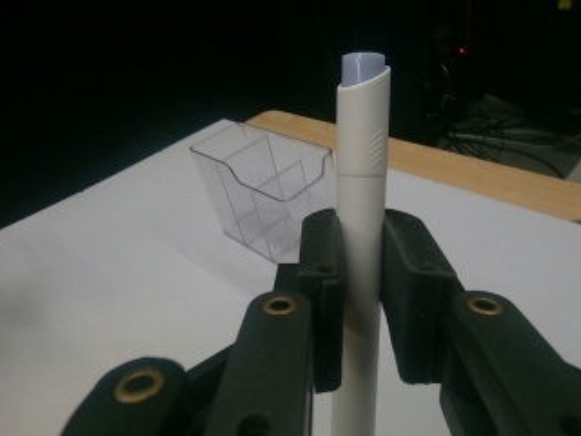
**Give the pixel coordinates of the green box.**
Not visible

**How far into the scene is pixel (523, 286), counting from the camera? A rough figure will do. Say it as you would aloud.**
Twelve inches

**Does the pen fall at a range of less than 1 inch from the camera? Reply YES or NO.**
NO

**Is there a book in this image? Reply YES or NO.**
NO

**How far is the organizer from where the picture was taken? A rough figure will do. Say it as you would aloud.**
Twelve inches

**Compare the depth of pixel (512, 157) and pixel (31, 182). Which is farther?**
Pixel (512, 157)

